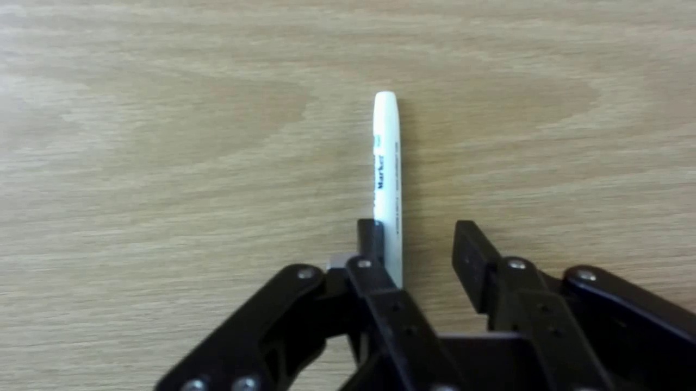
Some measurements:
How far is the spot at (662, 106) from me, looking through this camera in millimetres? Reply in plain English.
About 177 mm.
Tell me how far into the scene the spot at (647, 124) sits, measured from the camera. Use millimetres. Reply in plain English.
That's 177 mm.
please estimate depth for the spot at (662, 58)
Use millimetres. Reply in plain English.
175 mm, roughly.
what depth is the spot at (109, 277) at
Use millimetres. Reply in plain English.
The camera is 174 mm from the spot at (109, 277).
